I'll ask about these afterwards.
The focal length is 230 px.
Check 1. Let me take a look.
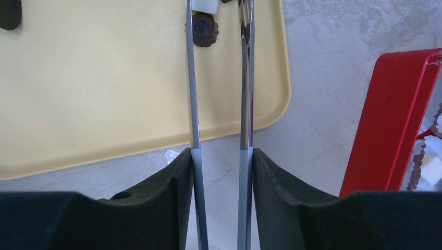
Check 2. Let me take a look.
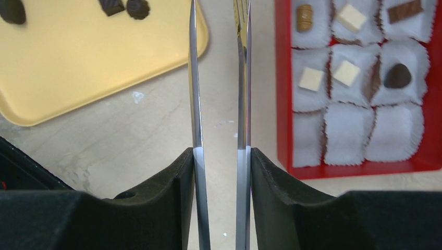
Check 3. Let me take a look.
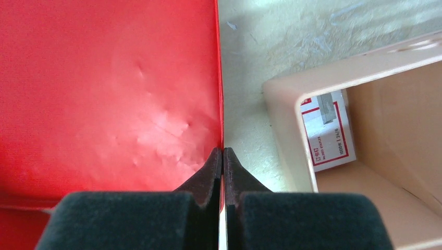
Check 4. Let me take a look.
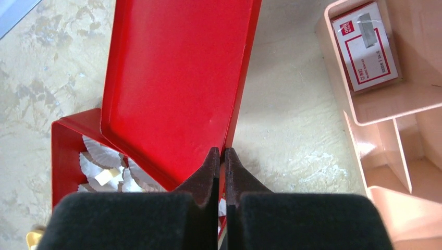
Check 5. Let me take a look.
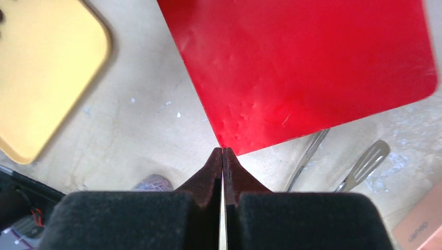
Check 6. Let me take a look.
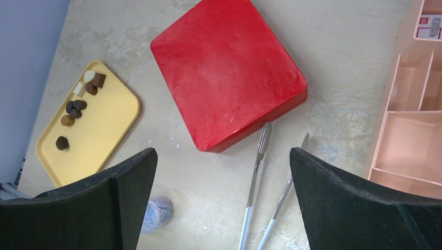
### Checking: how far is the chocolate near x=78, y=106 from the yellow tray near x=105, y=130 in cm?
10.5 centimeters

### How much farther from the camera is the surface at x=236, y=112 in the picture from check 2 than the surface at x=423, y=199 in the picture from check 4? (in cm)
15.1 centimeters

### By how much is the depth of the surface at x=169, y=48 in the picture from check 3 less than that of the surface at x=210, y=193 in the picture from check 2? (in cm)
19.2 centimeters

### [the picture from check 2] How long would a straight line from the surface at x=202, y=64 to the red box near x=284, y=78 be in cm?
11.4 centimeters

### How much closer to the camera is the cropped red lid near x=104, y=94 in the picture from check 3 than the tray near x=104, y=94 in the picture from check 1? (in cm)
4.2 centimeters

